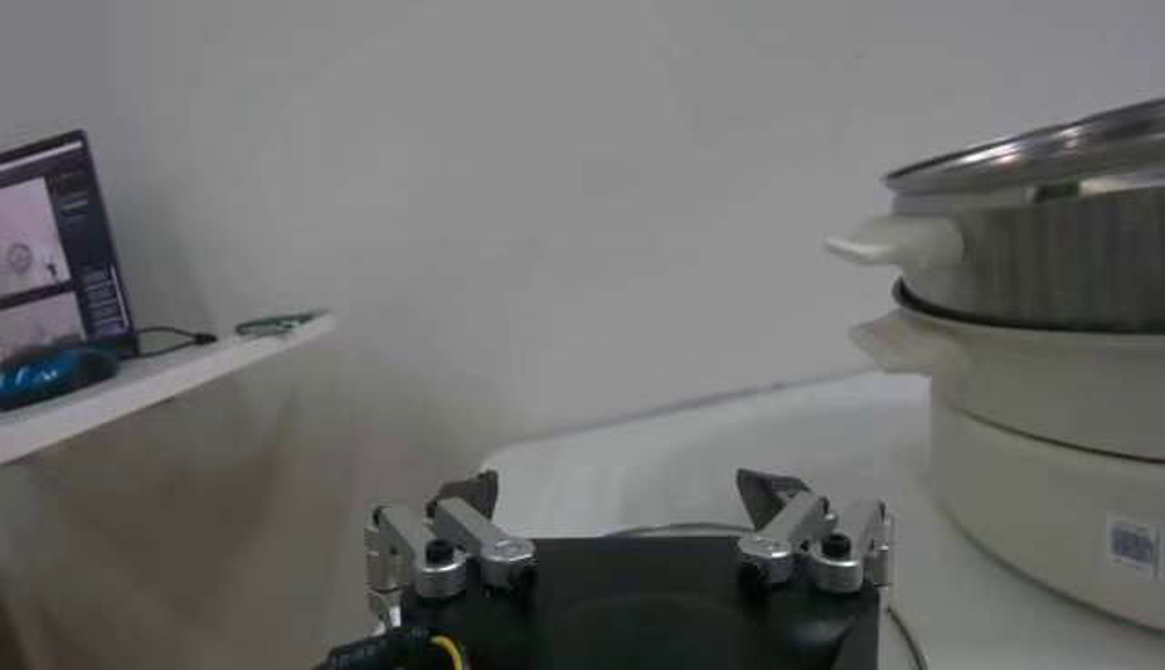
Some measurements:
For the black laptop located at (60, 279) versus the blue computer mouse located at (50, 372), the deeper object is the black laptop.
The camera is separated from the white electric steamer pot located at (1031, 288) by 25.9 centimeters.
